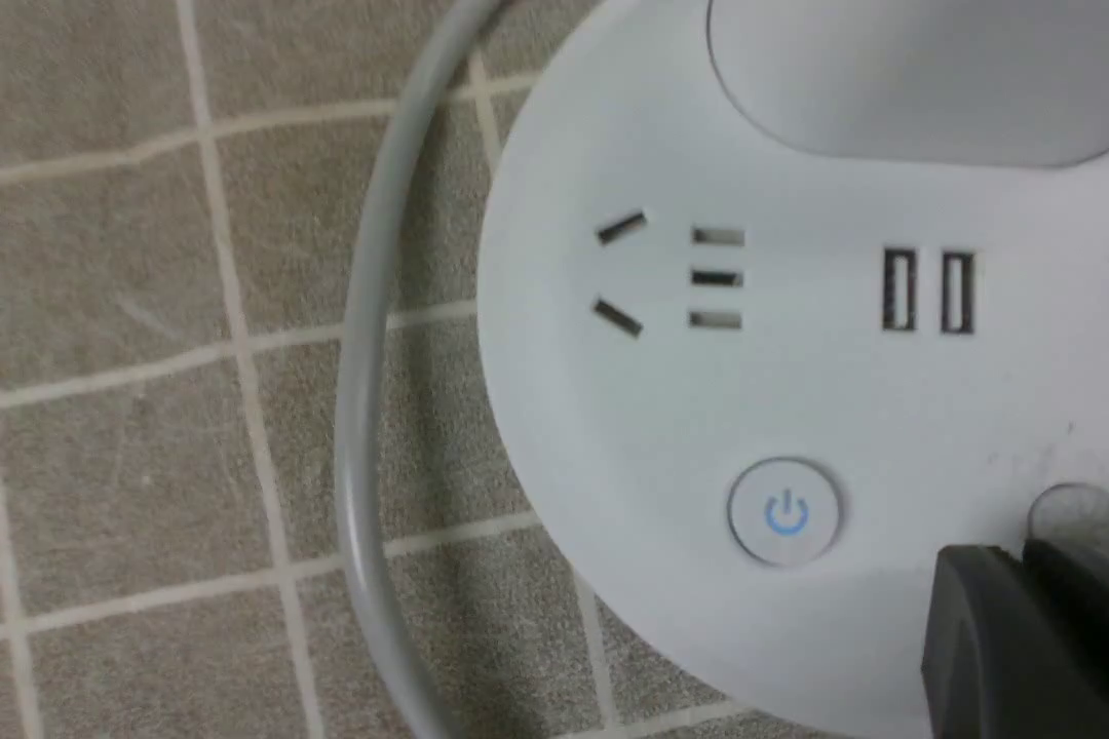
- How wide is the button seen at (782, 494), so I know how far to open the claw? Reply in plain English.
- Just about 1.5 centimetres.
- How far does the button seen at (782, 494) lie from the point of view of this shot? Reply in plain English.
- I'd estimate 13.0 centimetres.
